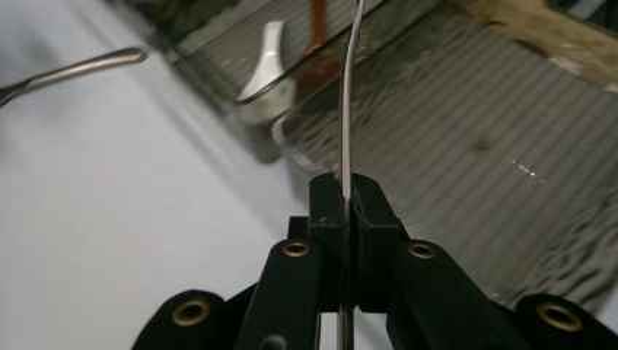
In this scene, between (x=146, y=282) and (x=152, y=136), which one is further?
(x=152, y=136)

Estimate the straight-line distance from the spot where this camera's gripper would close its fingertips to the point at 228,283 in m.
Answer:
0.131

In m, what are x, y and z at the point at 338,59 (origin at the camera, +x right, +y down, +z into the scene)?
(0.020, -0.077, 0.209)

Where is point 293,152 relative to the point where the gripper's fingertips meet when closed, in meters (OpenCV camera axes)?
(-0.017, -0.018, 0.052)

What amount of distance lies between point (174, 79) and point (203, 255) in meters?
0.171

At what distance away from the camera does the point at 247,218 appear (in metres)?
0.227

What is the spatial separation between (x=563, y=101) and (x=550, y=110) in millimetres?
14

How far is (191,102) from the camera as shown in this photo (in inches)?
10.95

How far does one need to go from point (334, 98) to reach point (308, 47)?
0.431 ft

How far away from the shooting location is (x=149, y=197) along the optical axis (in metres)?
0.241

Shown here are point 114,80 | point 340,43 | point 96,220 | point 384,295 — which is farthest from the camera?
point 114,80

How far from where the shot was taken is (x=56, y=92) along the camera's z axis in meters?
0.298

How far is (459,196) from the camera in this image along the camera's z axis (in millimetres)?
221

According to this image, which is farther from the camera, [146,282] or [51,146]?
[51,146]

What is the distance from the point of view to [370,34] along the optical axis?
219 mm

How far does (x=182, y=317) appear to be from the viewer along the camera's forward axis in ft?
0.183

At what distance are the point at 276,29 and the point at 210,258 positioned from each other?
0.209 m

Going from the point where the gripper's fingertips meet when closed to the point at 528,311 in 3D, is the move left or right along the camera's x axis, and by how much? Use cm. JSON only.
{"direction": "right", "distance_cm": 3.0}

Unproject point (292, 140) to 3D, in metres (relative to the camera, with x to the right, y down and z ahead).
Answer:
(-0.009, -0.020, 0.182)

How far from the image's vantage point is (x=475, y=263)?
202mm

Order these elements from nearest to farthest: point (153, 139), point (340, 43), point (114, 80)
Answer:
point (340, 43) < point (153, 139) < point (114, 80)

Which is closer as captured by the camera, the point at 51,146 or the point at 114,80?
the point at 51,146

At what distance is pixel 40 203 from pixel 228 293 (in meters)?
0.173

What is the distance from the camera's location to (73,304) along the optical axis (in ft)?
0.690

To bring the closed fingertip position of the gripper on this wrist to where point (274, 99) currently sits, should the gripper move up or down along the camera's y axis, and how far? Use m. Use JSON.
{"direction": "up", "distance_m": 0.052}

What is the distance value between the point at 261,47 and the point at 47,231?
9.15 inches

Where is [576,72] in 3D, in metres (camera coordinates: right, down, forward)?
(0.220, -0.084, 0.258)
